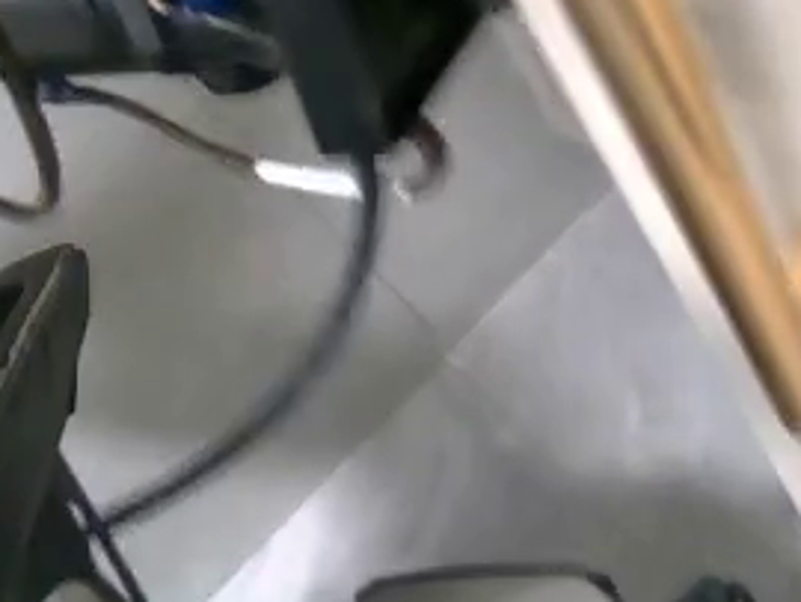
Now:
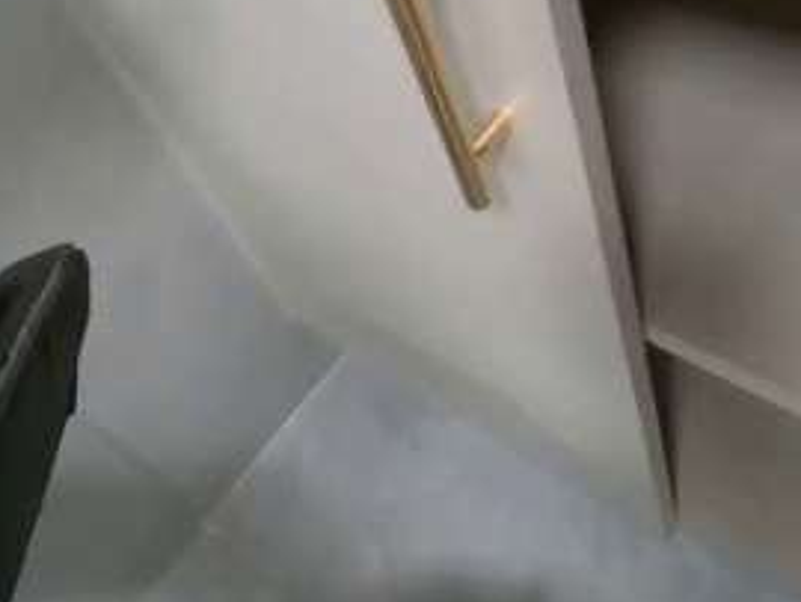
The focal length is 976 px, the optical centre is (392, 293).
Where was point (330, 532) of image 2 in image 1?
[588, 368]
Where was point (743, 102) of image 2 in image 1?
out of view
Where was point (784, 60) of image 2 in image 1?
out of view
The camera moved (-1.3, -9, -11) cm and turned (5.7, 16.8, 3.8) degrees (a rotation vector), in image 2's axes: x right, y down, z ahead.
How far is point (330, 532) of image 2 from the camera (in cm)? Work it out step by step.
Match in image 1: (588, 368)
Lens distortion: small
Corrected for the turn = (588, 368) rotated by (-5.7, -16.8, -3.8) degrees = (307, 462)
Shift in y = 462 - 532 = -70 px
Pixels from centre = 462 - 293 = 169 px
Depth = (focal length * move down - pixels from centre * move ahead) / shift = (976 * (-9) - 169 * (-11)) / (-70) = (-8784 - (-1859)) / (-70) = -6925 / (-70) = 98.9 cm
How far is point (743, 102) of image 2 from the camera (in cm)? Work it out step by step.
Match in image 1: out of view, so can't triangulate
Estimated depth ≈ 60.6 cm
